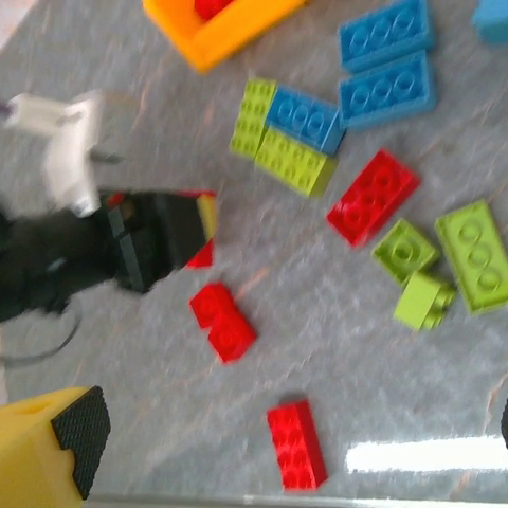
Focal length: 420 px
what move, relative to the hand itself, reaches the blue brick at pixel <391, 32>
Answer in cm. Roughly is fine. Say it as you would aloud.
Six centimetres right, eight centimetres up, twenty-five centimetres forward

Please say if the lime green lego at pixel <490, 286> is on the left or right of the tool.
Right

If the hand keeps moving straight where it points, how far until the fingertips are level with the lime green lego at pixel <490, 286> (cm)? Roughly is fine. Say it as you would aloud.
Fifteen centimetres

How far should the end effector advance along its axis to be level with the lime brick at pixel <300, 166> (cm)? Roughly is fine. Say it as you would aloud.
Twenty-five centimetres

